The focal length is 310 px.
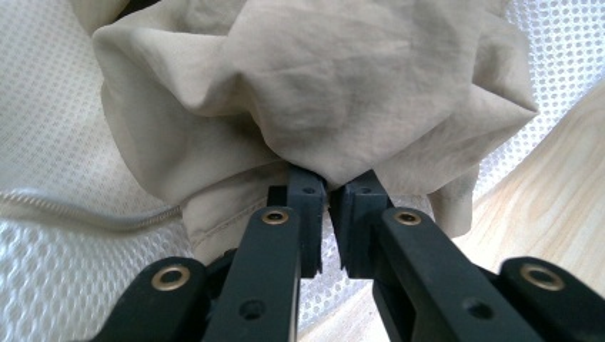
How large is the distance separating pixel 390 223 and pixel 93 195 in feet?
0.432

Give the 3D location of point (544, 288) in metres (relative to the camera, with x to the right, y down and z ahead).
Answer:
(0.042, 0.020, 0.054)

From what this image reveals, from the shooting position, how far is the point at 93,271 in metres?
0.127

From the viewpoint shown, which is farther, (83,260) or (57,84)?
(57,84)

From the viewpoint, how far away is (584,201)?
0.617 feet

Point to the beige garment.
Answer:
(343, 86)

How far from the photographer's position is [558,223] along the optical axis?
0.178m

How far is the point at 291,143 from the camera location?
3.54 inches

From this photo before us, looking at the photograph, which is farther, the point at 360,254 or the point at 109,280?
the point at 109,280

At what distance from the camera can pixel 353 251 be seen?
0.082 meters

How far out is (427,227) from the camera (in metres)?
0.069

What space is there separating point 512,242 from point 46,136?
244 mm

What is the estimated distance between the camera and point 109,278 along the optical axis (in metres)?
0.127

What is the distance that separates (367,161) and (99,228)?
0.388ft

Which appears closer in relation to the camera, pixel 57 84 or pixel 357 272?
pixel 357 272

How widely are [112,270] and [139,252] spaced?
0.043ft

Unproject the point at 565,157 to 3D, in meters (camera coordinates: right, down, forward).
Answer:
(0.172, -0.009, 0.200)

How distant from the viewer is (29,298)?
4.72 inches
